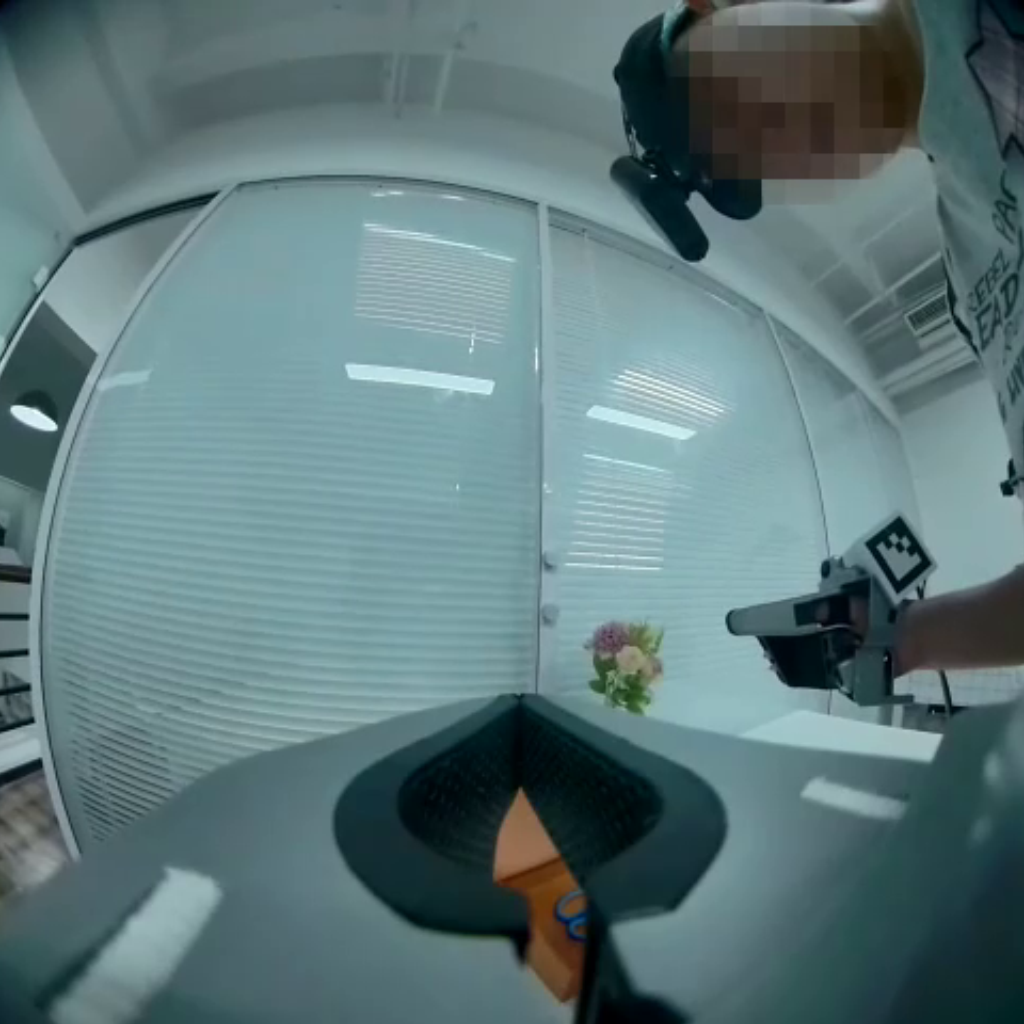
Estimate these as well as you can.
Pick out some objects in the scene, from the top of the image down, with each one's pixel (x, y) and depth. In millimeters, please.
1. white window blind: [681, 472], 759 mm
2. flower bouquet: [628, 666], 438 mm

